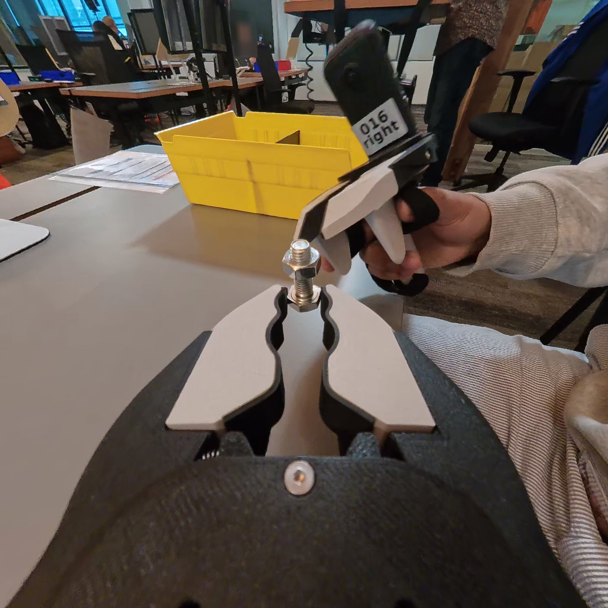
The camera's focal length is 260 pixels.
**Question:** Give me the range from the camera to the grey table at x=115, y=279. Answer in meters. Tell me briefly.
**Answer:** I'd say 0.293 meters.

**Question:** what depth is the steel bolt at x=302, y=286 at
Answer in meters. Tell me briefly.
**Answer:** Depth: 0.123 meters.

**Question:** is the yellow bin at x=256, y=171 behind the spot at x=275, y=76 depth-wise
Yes or no?
**Answer:** No

**Question:** From this vantage point, how far off is the spot at x=533, y=29? Answer in meters. Tell me briefly.
**Answer:** 3.693 meters or so.

**Question:** What's the spatial distance between the spot at x=533, y=29 and the grey table at x=115, y=279? Answer in meters. Tell me briefly.
**Answer:** My estimate is 6.291 meters.

